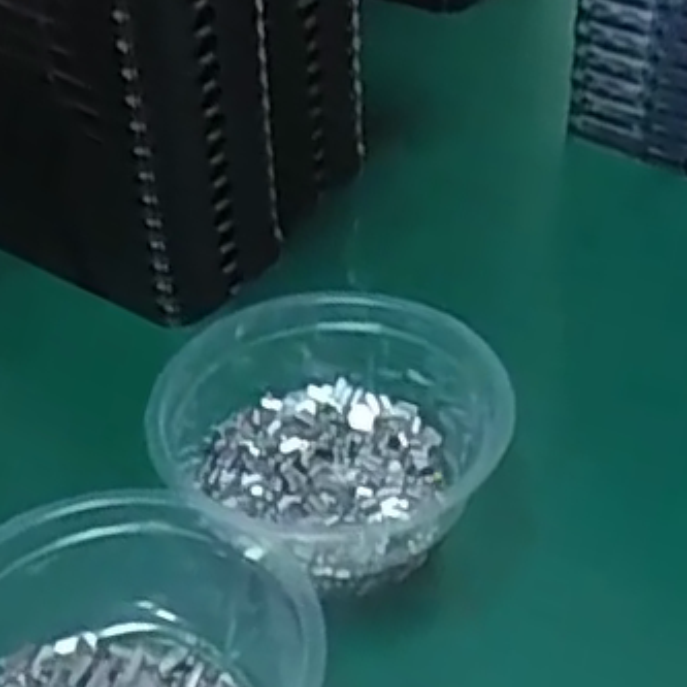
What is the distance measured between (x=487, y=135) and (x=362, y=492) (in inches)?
10.86

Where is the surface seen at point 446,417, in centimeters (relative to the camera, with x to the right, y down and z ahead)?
(3.5, 2.6, 43.2)

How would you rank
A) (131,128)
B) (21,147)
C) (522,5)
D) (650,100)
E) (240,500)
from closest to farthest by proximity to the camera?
(240,500), (131,128), (21,147), (650,100), (522,5)

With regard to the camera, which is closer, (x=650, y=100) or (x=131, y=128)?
(x=131, y=128)

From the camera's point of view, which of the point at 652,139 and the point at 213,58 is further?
the point at 652,139

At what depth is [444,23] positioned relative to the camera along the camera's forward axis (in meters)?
0.709

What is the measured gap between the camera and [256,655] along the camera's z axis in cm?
35.9

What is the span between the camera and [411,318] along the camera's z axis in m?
0.427

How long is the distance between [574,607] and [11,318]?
0.865 ft

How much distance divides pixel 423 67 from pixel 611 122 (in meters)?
0.124

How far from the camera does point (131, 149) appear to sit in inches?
18.04

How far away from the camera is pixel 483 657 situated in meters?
0.389

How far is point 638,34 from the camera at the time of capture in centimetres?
55.4

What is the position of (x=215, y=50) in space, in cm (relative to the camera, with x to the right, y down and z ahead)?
(-4.6, -10.4, 45.8)

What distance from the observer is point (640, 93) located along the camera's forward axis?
56.8cm

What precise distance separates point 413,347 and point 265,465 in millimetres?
66

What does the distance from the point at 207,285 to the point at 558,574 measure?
185 mm

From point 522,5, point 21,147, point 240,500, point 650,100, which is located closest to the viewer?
point 240,500

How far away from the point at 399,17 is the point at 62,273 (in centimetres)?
27.1

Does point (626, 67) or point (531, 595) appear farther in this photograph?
point (626, 67)

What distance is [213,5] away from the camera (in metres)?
0.447

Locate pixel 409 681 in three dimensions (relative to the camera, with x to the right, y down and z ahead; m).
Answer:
(0.020, 0.102, 0.375)

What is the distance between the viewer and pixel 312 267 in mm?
537
